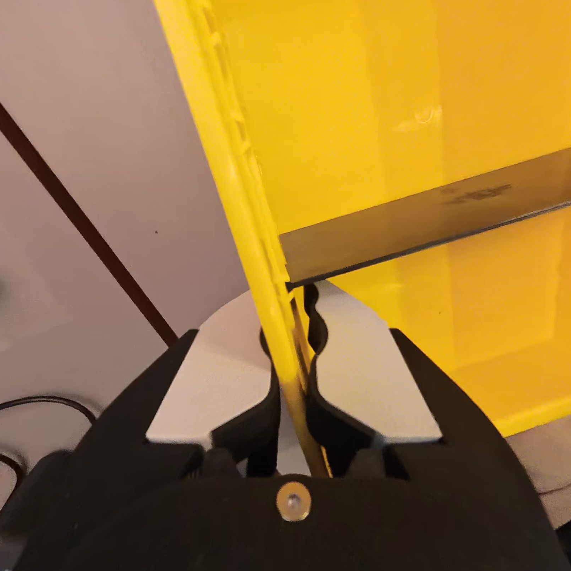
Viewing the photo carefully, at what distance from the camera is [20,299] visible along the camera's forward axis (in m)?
0.170

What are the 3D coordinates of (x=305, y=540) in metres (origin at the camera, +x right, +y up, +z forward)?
(0.003, -0.040, 0.042)

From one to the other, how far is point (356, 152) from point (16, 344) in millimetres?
226

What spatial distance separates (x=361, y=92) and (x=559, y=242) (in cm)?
16.1

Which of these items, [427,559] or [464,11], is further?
[464,11]

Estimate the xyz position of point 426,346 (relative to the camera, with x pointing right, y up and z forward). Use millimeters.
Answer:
(97, -43, 189)

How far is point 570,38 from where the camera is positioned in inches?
5.79

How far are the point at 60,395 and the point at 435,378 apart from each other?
226mm

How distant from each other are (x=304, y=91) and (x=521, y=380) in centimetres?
21.3

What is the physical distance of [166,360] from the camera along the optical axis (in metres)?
0.082

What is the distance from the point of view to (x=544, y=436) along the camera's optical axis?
0.806 ft

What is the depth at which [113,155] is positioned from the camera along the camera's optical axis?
0.146m

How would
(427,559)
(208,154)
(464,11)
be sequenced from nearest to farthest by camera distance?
1. (427,559)
2. (208,154)
3. (464,11)

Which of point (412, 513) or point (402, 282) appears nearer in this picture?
point (412, 513)

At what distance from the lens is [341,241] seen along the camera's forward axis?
0.123 m

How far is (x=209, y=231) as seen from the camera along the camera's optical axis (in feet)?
0.532

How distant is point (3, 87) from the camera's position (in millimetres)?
134

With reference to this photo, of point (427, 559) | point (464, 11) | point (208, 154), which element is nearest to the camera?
point (427, 559)

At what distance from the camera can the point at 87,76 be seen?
0.137 metres

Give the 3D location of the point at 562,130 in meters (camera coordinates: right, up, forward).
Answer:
(0.155, 0.086, 0.160)

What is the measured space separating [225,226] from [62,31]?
0.329 feet

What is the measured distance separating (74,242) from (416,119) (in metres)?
0.194

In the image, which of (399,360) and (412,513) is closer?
(412,513)
